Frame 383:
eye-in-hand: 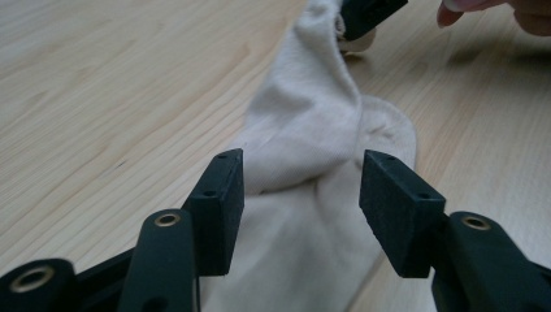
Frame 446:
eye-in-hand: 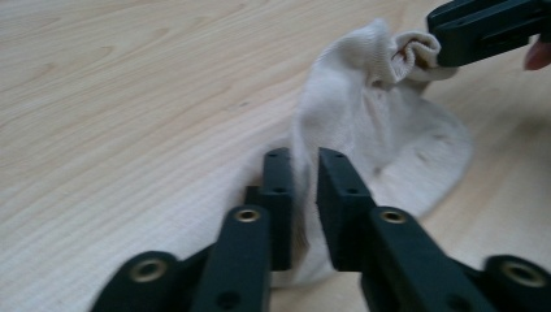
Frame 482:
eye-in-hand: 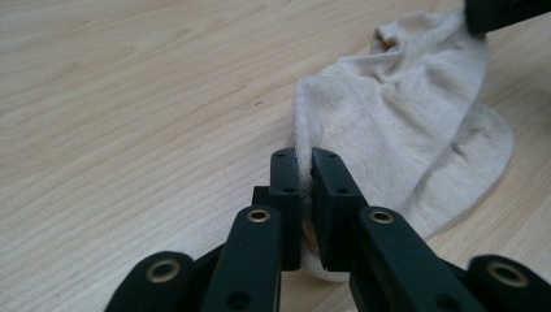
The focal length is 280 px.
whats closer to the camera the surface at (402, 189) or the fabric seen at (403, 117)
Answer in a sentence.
Of the two, the surface at (402, 189) and the fabric seen at (403, 117), the one nearest the camera is the surface at (402, 189).
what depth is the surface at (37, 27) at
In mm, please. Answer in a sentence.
The surface at (37, 27) is at a depth of 244 millimeters.
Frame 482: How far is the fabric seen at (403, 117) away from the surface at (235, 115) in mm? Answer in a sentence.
From the fabric seen at (403, 117) to the surface at (235, 115) it is 104 millimeters.
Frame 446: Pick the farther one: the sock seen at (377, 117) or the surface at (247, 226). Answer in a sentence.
Between the sock seen at (377, 117) and the surface at (247, 226), the more distant from the lens is the sock seen at (377, 117).
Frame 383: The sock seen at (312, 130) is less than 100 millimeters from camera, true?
nope
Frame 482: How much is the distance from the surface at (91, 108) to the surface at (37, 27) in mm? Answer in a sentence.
From the surface at (91, 108) to the surface at (37, 27) it is 128 millimeters.
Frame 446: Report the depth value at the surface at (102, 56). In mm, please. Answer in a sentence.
The estimated depth of the surface at (102, 56) from the camera is 219 millimeters.
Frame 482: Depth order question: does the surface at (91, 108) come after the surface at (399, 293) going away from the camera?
yep
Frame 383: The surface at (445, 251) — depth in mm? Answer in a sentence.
The depth of the surface at (445, 251) is 66 millimeters.
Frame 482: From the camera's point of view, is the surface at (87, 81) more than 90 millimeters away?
yep
